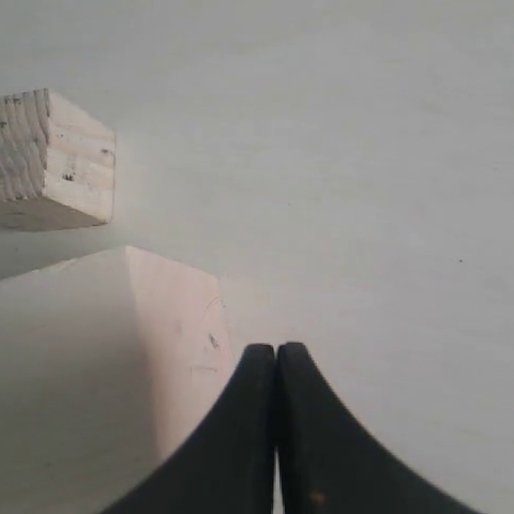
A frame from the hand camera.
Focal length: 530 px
> Tell me the gap between the fingertips and the large pale wood cube at pixel [46, 364].
8.8 cm.
